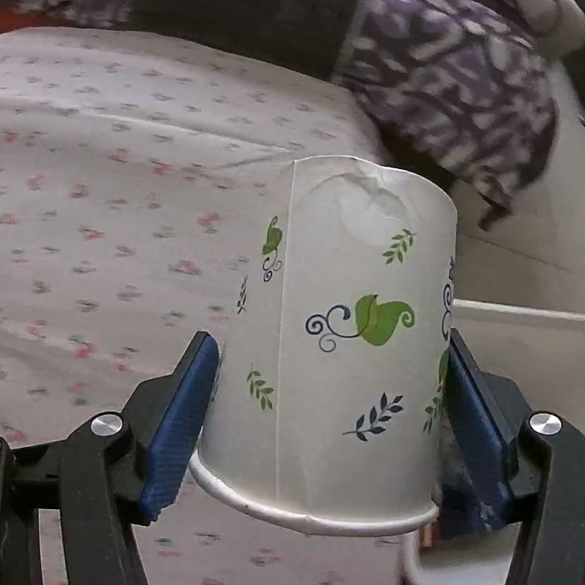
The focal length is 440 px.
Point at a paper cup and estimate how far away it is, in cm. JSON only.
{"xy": [335, 371], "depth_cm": 8.8}
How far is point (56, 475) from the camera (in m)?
0.061
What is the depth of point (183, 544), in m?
0.182
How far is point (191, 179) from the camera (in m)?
0.320
